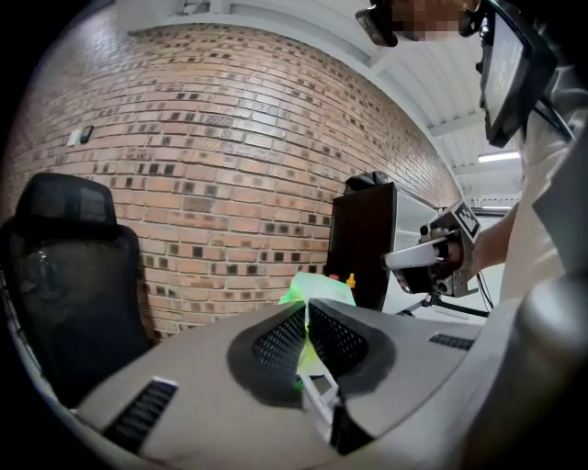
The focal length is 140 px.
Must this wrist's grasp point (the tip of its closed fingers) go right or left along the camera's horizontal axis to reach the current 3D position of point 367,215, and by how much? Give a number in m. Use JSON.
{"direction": "right", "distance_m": 0.204}

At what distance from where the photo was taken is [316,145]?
627 mm

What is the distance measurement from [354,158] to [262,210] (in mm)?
601

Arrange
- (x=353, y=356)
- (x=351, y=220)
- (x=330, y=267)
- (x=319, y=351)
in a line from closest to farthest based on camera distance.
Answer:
(x=353, y=356)
(x=319, y=351)
(x=351, y=220)
(x=330, y=267)

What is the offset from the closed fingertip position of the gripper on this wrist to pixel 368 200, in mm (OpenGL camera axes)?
(211, 155, -332)

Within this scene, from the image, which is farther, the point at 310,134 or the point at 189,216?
the point at 310,134

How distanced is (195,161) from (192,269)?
1.390 ft

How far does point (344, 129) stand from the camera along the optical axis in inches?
27.19

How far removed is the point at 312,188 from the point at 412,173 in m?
1.10

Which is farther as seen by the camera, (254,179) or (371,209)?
(254,179)

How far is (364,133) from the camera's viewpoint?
2.494 feet

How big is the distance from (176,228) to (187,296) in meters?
0.29

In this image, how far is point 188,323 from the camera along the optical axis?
441 mm

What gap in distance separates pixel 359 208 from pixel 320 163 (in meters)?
0.32

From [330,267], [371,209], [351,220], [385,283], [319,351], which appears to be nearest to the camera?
[319,351]

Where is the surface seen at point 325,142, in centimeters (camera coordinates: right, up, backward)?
(11.1, 45.6, -64.7)

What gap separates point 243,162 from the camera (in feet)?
1.65

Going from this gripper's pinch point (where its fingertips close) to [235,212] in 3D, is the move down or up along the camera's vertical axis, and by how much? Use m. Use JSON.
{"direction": "up", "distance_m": 0.124}

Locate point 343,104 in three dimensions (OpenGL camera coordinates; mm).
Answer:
(245, 797, -678)

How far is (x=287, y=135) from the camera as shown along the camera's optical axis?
1.847 ft

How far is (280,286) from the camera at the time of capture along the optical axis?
610 millimetres

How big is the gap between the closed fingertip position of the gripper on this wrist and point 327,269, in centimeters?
56.8

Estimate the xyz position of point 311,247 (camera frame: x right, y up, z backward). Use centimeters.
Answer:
(3.8, -8.1, -66.0)

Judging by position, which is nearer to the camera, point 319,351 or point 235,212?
point 319,351

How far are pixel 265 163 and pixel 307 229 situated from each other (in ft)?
1.14

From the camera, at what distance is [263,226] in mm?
559

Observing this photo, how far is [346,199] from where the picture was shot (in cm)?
55.7
